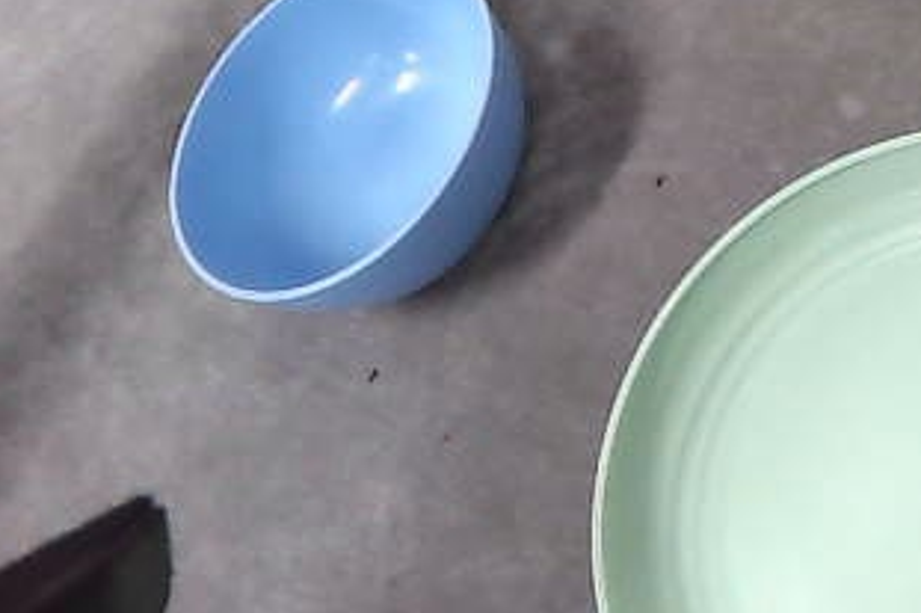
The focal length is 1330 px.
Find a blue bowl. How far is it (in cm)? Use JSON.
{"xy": [347, 152], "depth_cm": 50.6}
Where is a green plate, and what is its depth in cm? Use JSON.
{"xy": [907, 413], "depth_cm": 36.3}
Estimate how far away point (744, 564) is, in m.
0.36
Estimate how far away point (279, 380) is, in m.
0.48
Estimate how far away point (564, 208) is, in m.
0.46
